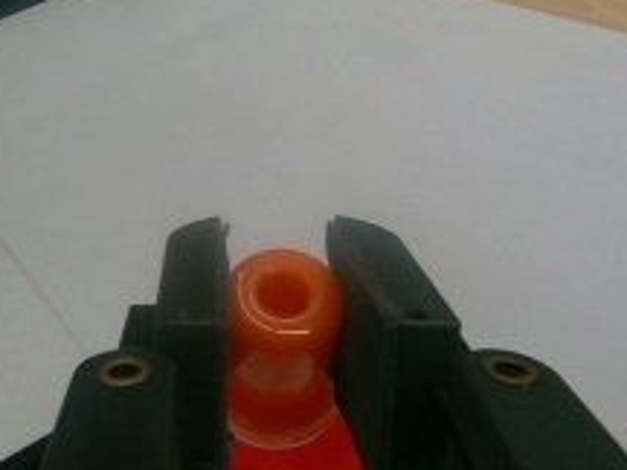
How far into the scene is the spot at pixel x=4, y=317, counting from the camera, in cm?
About 21.7 cm.

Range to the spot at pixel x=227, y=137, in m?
Its depth is about 0.293 m.

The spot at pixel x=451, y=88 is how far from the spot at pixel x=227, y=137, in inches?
Somewhere around 4.3 in.

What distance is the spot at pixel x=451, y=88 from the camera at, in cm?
Around 31.2 cm.

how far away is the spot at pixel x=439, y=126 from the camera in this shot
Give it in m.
About 0.289 m from the camera.

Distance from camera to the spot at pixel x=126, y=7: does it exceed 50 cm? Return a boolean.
false

